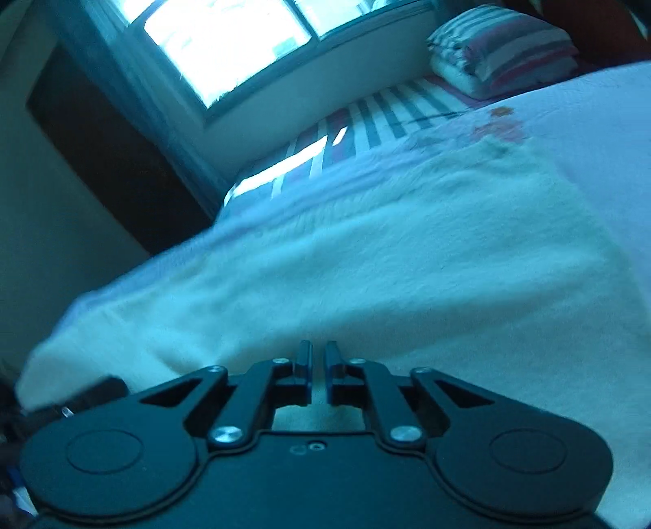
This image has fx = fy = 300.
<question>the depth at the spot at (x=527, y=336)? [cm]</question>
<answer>Roughly 11.9 cm from the viewpoint.</answer>
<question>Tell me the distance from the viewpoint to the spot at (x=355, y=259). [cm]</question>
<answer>21.5 cm or so.</answer>
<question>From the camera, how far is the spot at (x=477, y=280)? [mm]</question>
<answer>154 mm, roughly.</answer>
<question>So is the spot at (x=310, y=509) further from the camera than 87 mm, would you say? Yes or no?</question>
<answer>No</answer>
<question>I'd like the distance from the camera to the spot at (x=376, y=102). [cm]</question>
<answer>It's about 139.2 cm away.</answer>
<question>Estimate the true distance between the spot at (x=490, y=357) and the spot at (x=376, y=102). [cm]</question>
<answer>Roughly 160.6 cm in a straight line.</answer>
